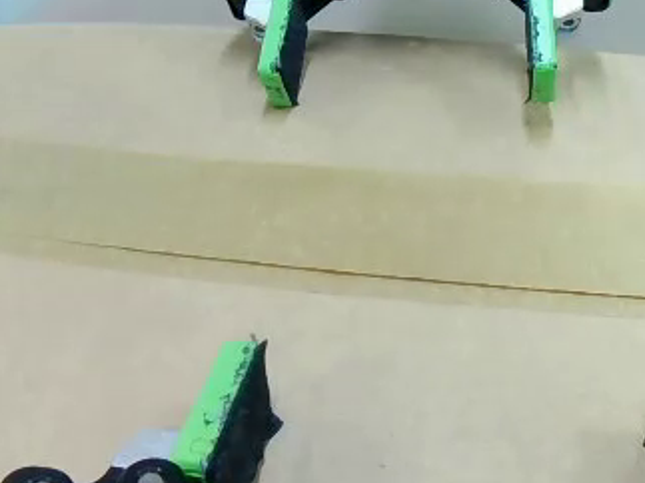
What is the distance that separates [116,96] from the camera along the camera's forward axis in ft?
0.837

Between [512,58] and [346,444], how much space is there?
0.597 ft

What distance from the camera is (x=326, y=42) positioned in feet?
0.937

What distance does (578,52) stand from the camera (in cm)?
27.2

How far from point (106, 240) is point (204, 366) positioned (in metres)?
0.056

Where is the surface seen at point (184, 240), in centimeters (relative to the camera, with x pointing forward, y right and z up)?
(19.7, -3.8, 0.0)

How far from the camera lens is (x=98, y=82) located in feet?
0.862

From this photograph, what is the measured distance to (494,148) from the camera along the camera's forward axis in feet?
0.749

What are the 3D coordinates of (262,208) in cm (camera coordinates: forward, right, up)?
(20.6, -1.7, 0.9)

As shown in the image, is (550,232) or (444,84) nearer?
(550,232)

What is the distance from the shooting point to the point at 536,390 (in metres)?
0.152

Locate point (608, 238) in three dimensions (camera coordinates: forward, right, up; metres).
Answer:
(0.193, 0.080, 0.000)

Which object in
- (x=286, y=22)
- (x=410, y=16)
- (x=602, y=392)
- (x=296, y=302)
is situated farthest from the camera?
(x=410, y=16)

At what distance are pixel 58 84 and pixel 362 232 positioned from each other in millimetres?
143

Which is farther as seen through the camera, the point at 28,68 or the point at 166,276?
the point at 28,68

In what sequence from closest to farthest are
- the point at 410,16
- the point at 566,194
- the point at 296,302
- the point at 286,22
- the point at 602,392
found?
the point at 602,392, the point at 296,302, the point at 566,194, the point at 286,22, the point at 410,16

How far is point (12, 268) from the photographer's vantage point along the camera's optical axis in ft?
0.622

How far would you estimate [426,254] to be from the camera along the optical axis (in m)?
0.190

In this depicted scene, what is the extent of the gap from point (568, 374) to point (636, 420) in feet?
0.062

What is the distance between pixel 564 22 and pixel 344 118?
0.287 feet

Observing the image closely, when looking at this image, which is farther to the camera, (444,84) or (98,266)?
(444,84)

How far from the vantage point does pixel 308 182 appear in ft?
0.706
